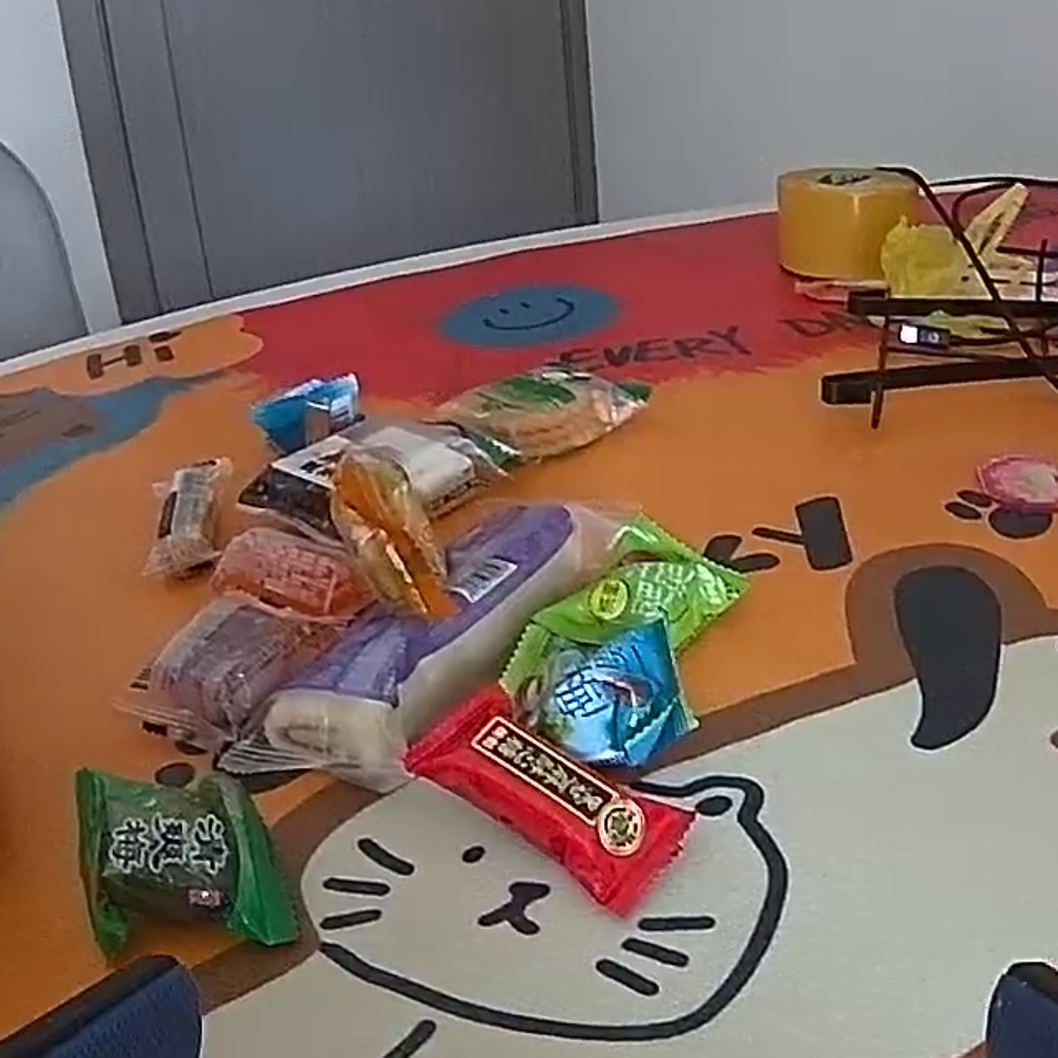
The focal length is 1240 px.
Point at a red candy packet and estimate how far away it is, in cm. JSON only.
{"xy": [611, 836], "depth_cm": 30.1}
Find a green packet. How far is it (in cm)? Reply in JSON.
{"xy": [187, 851], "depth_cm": 28.4}
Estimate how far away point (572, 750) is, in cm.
32.4
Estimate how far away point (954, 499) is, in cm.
44.5
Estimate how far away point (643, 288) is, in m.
0.64
